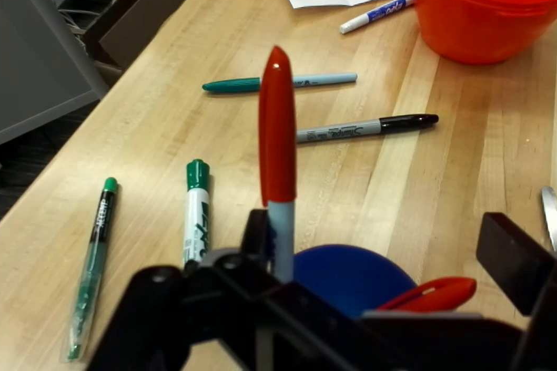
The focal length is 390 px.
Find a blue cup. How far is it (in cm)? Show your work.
Position in the image: (345, 272)
Edges: (310, 248), (387, 301)
Span in pixels = √((387 - 310)² + (301 - 248)²) = 93 px
Real span ≈ 4.2 cm
Distance from the camera = focal length × real span / span in pixels = 390 × 4.2 / 93 = 17.6 cm
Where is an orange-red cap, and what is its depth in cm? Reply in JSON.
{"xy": [277, 143], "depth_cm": 13.9}
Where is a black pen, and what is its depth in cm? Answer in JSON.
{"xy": [403, 123], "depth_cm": 32.4}
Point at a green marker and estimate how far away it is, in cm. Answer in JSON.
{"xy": [195, 235], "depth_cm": 27.1}
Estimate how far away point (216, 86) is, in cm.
35.2
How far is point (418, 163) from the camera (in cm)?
31.9
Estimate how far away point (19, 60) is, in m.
1.112
